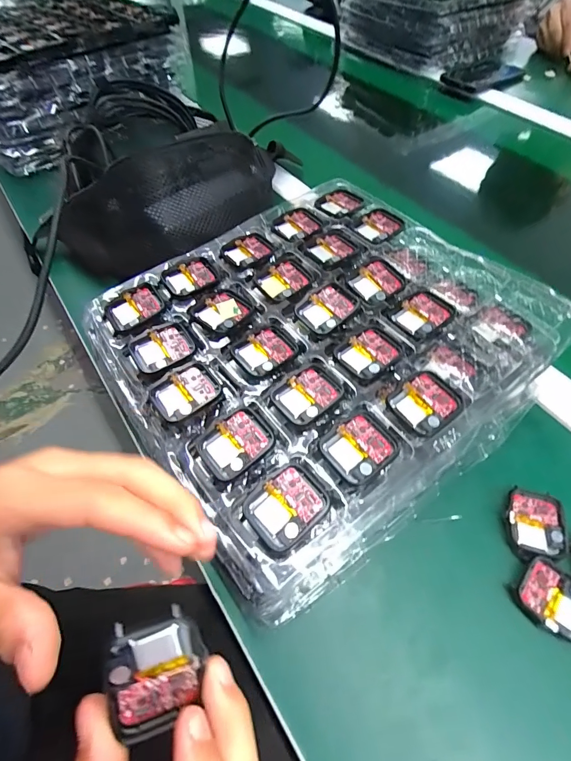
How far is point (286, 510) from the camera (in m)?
0.218
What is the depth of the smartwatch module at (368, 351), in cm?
27.6
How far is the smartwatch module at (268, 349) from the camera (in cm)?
28.2
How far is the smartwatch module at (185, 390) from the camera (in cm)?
26.3
